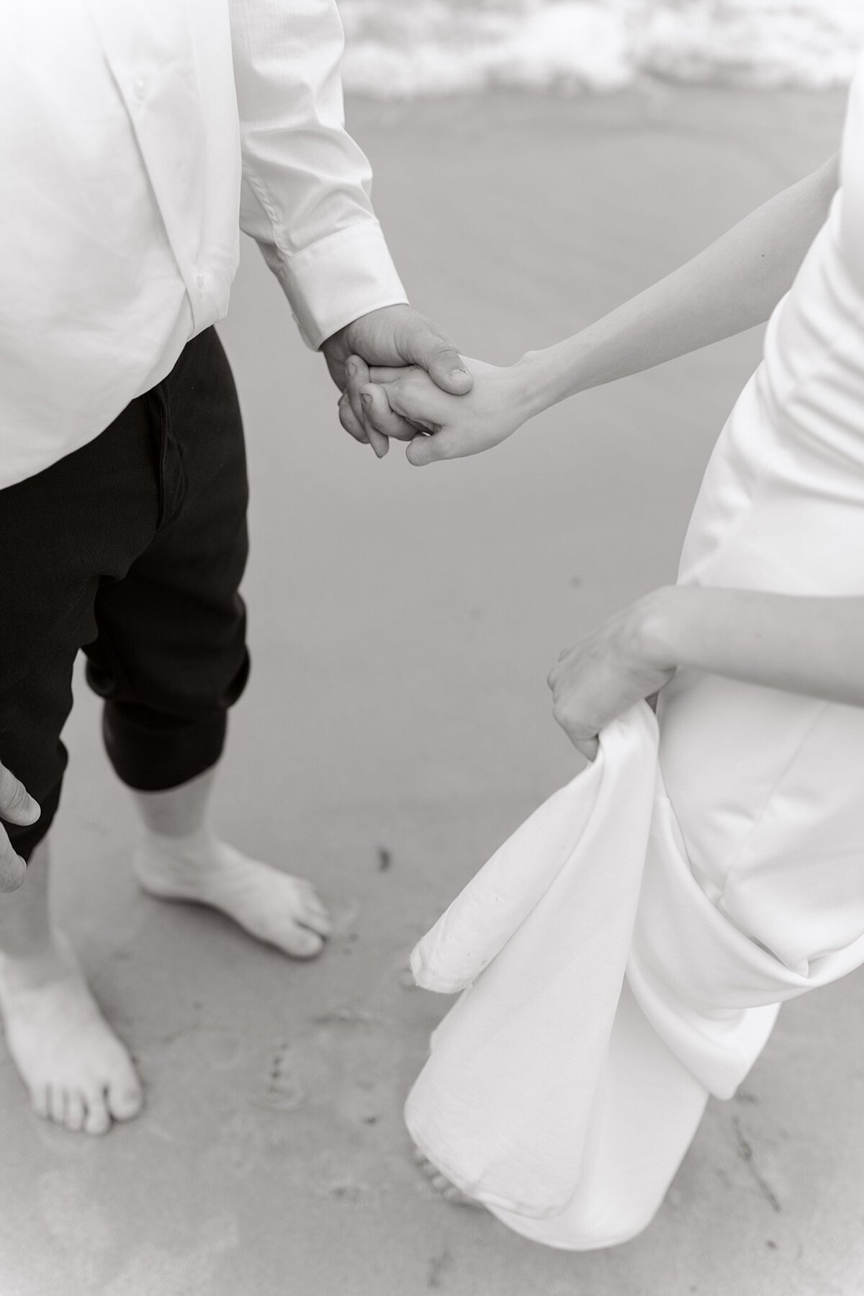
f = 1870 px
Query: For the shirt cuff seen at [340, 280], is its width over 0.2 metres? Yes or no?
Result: no
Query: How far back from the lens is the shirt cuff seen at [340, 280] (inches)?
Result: The shirt cuff seen at [340, 280] has a depth from the camera of 67.0 inches.
